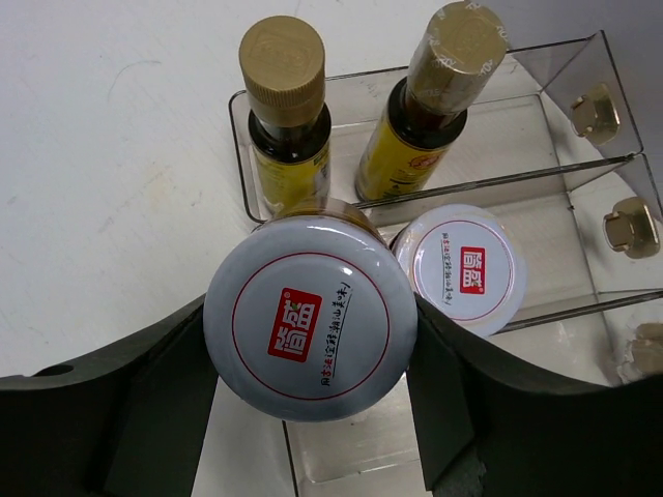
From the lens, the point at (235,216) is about 11 inches away.
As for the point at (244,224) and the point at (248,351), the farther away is the point at (244,224).
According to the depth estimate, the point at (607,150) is 10 inches from the camera.
